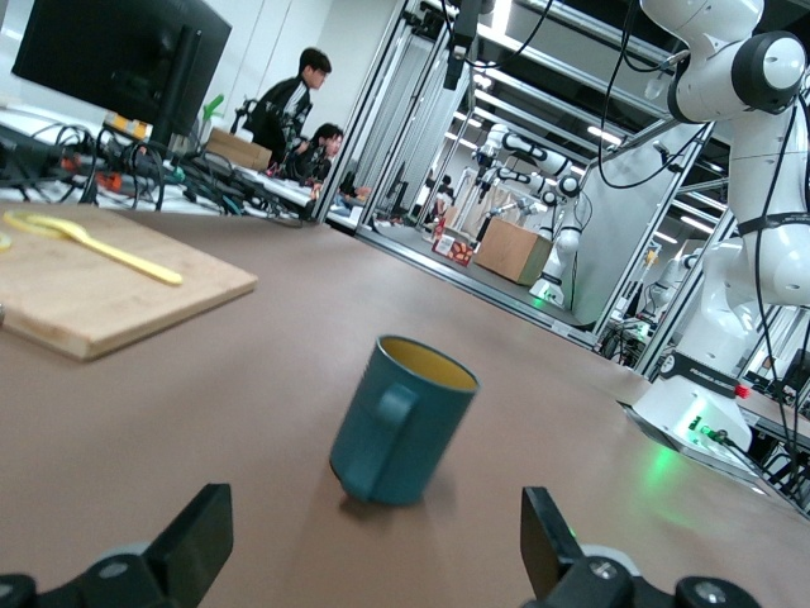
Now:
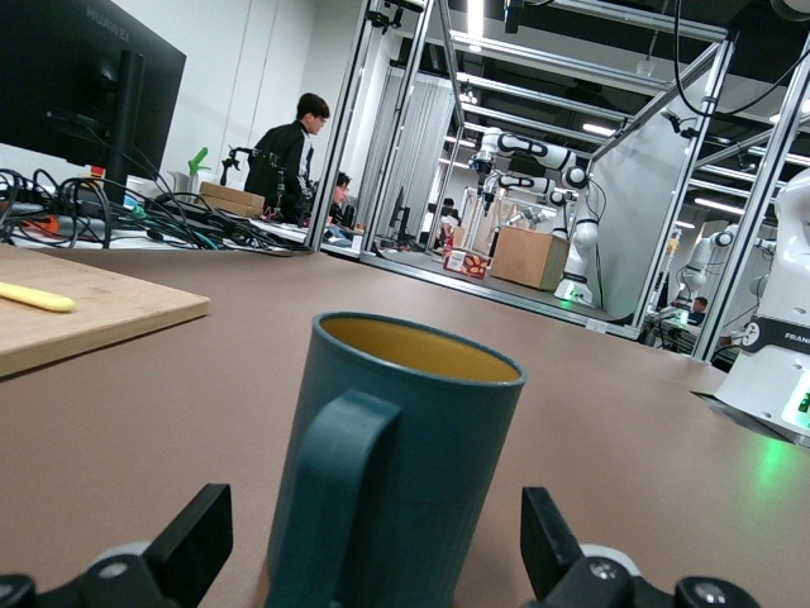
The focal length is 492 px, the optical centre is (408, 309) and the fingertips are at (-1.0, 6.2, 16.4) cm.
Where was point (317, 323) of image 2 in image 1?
[378, 341]
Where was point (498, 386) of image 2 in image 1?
[463, 392]
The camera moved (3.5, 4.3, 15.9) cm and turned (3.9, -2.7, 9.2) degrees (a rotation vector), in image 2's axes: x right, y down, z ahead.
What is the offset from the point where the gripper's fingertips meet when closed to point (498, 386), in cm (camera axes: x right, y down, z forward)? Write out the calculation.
Match in image 1: (463, 392)
Lens distortion: small
Without the rotation = (463, 392) rotated by (-3.9, 2.7, -9.2) degrees = (503, 415)
Parallax in y = 415 − 386 = 29 px
Pixels from centre = 415 − 309 = 106 px
Depth = (focal length × move down − pixels from centre × move ahead) / parallax = (492 × 4.3 − 106 × 15.9) / 29 = (2115.6 − 1685.4) / 29 = 430.2 / 29 = 14.8 cm
Right of the camera = (x − centre x) × depth / focal length = (498 − 408) × 14.8 / 492 = 2.7 cm
Down from the camera = (y − centre y) × depth / focal length = (386 − 309) × 14.8 / 492 = 2.3 cm
Offset = (right, down, depth) − fingertips = (2.7, 2.3, 14.8) − (-1.0, 6.2, 16.4) = (3.7, -3.9, -1.6) cm
Would the fingertips close on that exact spot? no
